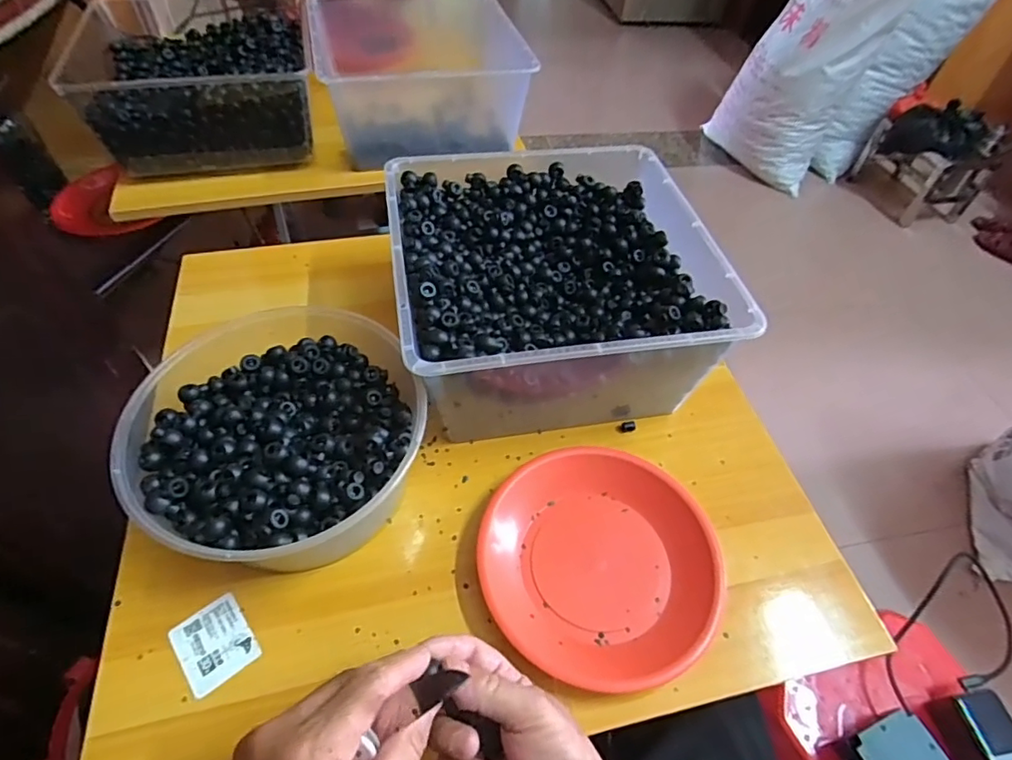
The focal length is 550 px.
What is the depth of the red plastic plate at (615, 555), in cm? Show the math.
Edge pixels: (476, 570), (725, 570)
Physical size: about 21.3 cm
Apparent size = 725 - 476 = 249 px
Depth = focal length * physical size / apparent size = 550 * 21.3 / 249 = 47.0 cm
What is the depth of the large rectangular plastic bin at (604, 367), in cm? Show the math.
Edge pixels: (397, 317), (767, 319)
Physical size: about 37.9 cm
Apparent size = sqrt((767 - 397)^2 + (319 - 317)^2) = 370 px
Depth = focal length * physical size / apparent size = 550 * 37.9 / 370 = 56.3 cm
